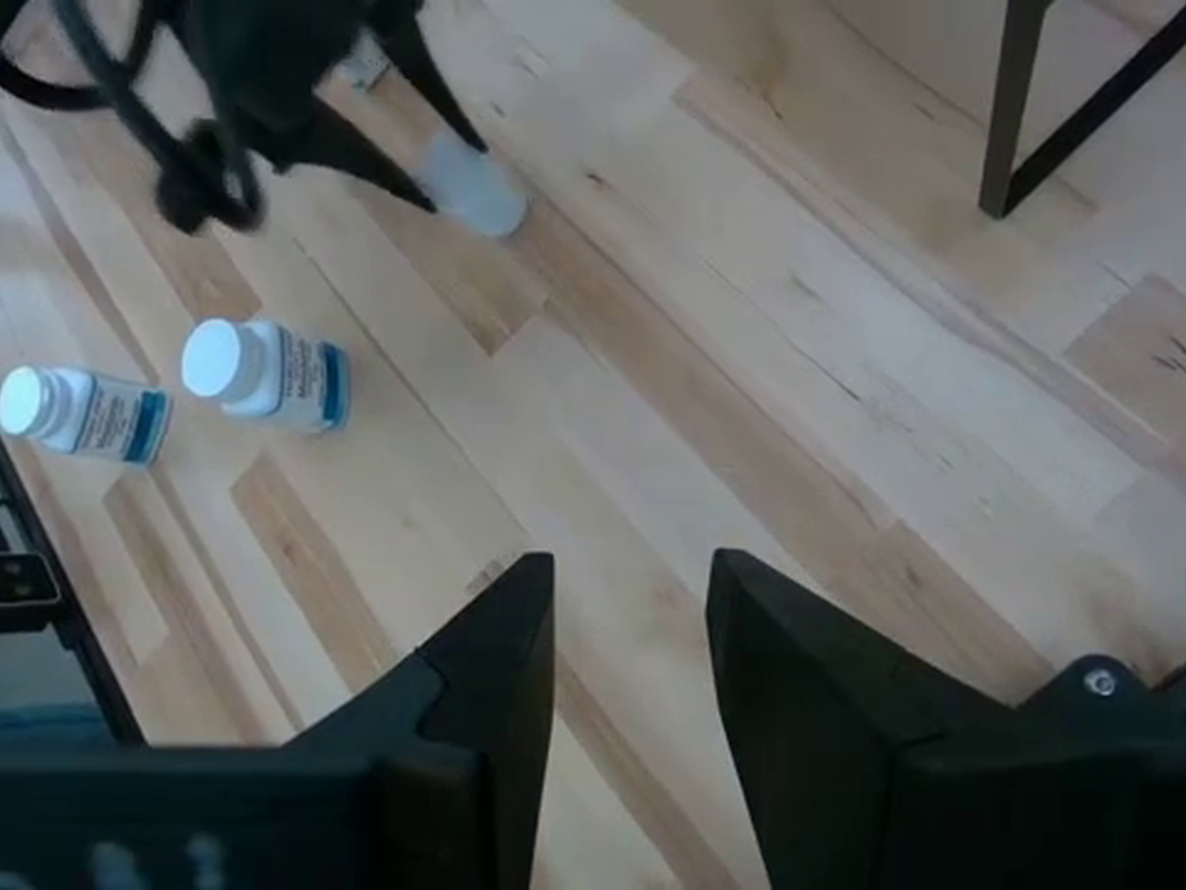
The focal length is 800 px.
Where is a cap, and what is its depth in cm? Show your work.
Position in the image: (221, 344)
Edges: (216, 398), (227, 319)
Span in the image = √((227 − 216)² + (398 − 319)²) = 80 px
True span ≈ 3.9 cm
Depth = focal length × true span ÷ span in the image = 800 × 3.9 ÷ 80 = 39.0 cm
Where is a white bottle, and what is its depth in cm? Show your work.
Position in the image: (95, 416)
Edges: (72, 452), (92, 373)
Span in the image = √((92 − 72)² + (452 − 373)²) = 81 px
True span ≈ 4.7 cm
Depth = focal length × true span ÷ span in the image = 800 × 4.7 ÷ 81 = 46.4 cm
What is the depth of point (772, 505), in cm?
35.0
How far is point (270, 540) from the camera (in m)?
0.464
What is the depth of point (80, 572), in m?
0.528
